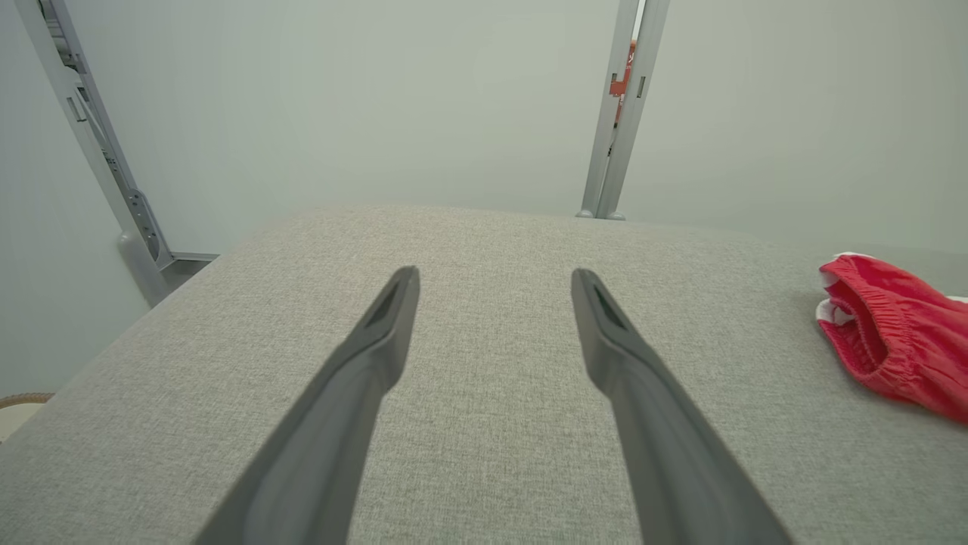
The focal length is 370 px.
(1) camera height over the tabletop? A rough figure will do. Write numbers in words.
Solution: Twenty centimetres.
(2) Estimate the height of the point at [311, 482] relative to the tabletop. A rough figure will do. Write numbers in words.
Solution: Fourteen centimetres.
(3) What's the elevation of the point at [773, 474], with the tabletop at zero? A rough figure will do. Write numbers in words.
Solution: Zero centimetres.
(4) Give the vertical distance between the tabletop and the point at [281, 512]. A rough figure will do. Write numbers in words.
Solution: Fourteen centimetres.
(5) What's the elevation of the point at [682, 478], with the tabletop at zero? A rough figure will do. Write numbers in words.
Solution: Fourteen centimetres.
